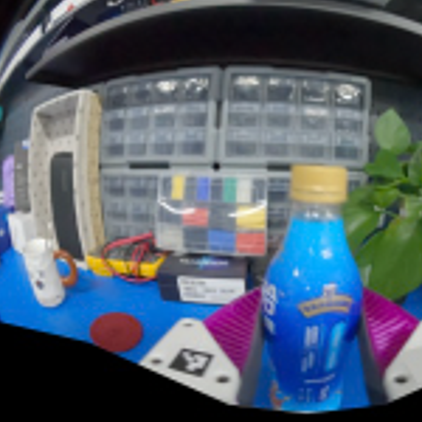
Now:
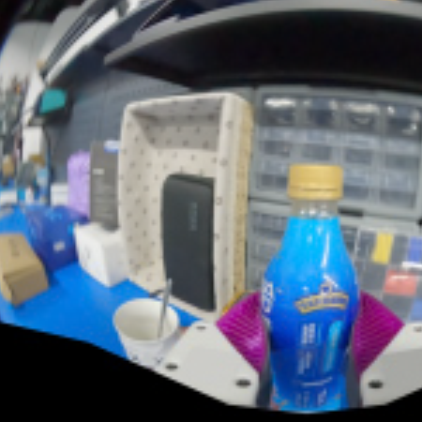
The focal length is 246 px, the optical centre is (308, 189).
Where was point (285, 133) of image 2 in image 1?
[120, 112]
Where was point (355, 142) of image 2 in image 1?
[162, 110]
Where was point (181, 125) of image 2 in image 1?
[64, 118]
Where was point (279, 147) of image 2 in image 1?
[117, 123]
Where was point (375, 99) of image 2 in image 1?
[176, 75]
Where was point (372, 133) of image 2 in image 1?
[174, 101]
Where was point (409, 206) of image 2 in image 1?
[201, 154]
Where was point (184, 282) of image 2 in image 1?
[64, 235]
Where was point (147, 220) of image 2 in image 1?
[47, 199]
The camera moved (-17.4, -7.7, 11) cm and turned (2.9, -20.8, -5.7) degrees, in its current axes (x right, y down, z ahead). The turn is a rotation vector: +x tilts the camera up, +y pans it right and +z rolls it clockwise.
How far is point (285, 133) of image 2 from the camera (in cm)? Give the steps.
In image 1: (120, 112)
Lens distortion: too large to triangulate
Depth ≈ 37.7 cm
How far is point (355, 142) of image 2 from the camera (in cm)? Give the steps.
In image 1: (162, 110)
Lens distortion: too large to triangulate
Depth ≈ 35.6 cm
